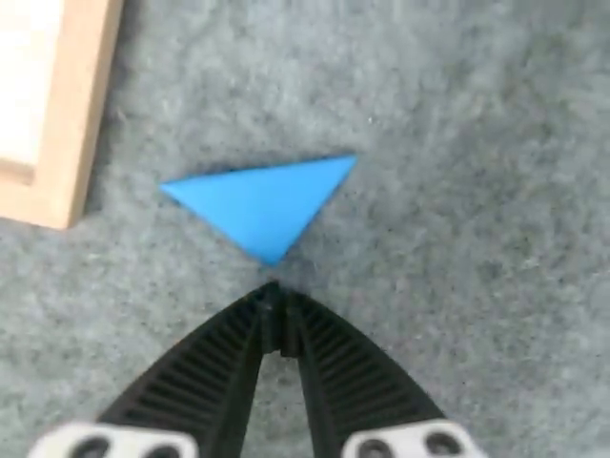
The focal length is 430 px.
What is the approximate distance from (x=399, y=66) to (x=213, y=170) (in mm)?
55

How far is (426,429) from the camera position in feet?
0.25

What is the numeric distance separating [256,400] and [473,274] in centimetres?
7.1

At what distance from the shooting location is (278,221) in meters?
0.11

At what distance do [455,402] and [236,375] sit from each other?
0.08 m

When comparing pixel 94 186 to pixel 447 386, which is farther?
pixel 447 386

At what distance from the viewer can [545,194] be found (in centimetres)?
12.0

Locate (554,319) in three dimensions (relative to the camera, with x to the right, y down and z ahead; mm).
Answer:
(75, 28, 128)

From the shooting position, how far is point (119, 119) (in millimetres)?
108

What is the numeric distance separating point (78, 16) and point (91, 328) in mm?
77

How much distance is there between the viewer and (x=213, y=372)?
0.09 metres

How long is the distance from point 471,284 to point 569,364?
4.2 centimetres

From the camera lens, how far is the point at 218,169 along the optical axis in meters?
0.11

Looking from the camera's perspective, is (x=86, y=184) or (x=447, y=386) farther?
(x=447, y=386)

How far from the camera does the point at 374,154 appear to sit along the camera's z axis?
0.11m

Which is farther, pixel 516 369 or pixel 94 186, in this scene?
pixel 516 369

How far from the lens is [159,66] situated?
10.6 centimetres

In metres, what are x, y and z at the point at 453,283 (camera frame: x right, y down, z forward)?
(0.043, 0.017, 0.123)

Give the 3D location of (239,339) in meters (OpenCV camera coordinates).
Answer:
(-0.014, 0.027, 0.100)

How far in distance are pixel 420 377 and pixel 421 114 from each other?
76 millimetres

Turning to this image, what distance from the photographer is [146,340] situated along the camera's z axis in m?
0.12
